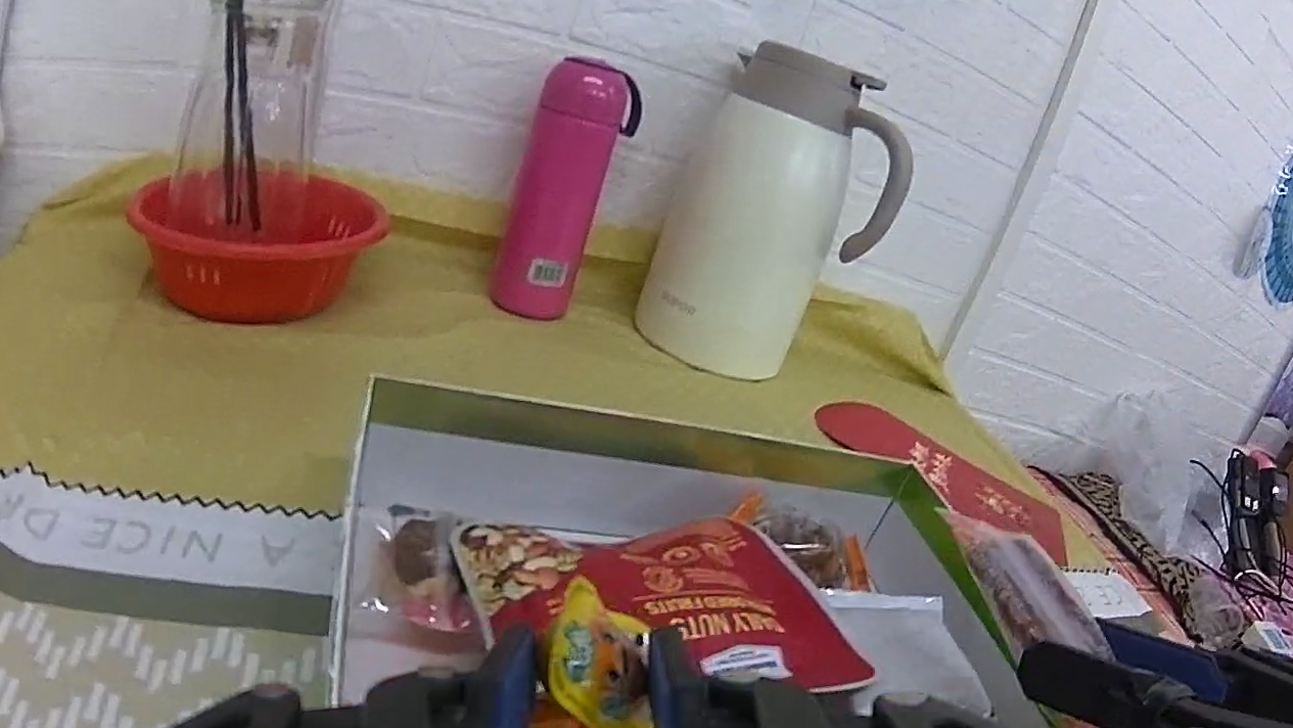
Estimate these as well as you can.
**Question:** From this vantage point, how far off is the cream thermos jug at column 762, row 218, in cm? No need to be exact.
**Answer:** It's 54 cm away.

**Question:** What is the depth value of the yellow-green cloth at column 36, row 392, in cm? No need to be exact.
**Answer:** Approximately 31 cm.

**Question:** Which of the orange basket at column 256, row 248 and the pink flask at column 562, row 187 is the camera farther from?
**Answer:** The pink flask is the farther one.

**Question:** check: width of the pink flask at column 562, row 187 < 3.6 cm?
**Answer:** No

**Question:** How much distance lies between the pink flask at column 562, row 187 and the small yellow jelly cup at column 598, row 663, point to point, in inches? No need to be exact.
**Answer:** About 18 in, straight-line.

